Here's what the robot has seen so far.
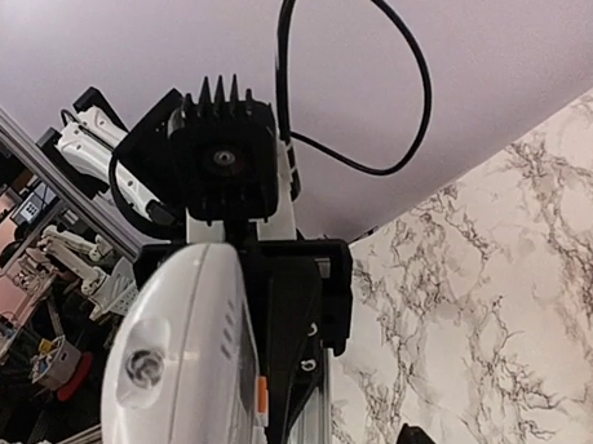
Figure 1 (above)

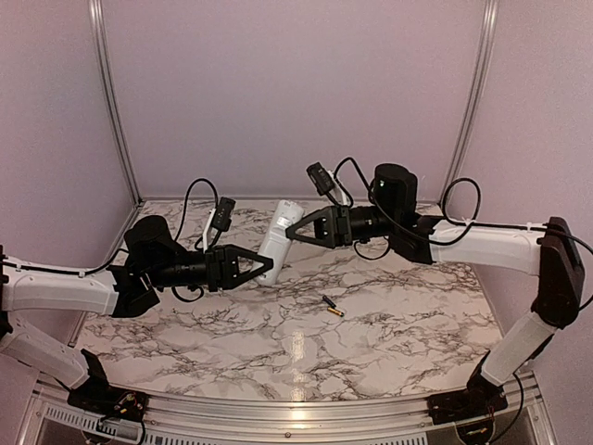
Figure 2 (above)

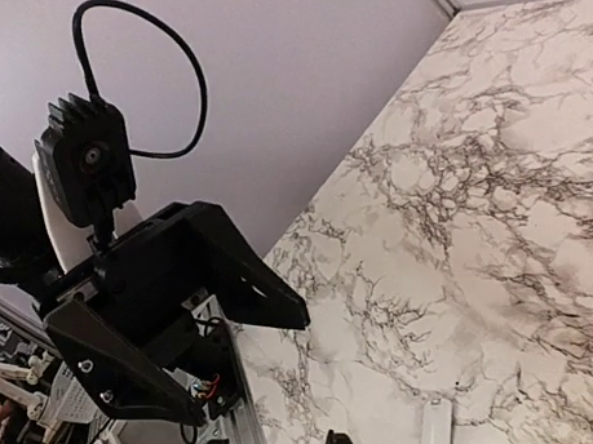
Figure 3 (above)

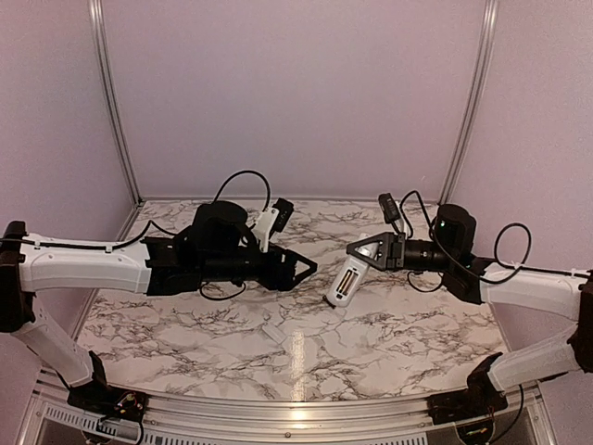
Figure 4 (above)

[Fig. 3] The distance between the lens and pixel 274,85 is seventy-seven centimetres.
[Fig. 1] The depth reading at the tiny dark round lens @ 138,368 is six centimetres.
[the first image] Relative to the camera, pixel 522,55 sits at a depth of sixty-one centimetres.
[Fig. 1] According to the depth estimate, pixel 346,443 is forty-three centimetres from the camera.
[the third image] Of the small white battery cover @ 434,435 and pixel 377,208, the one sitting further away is pixel 377,208.
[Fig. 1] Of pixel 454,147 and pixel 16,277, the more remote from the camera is pixel 16,277.
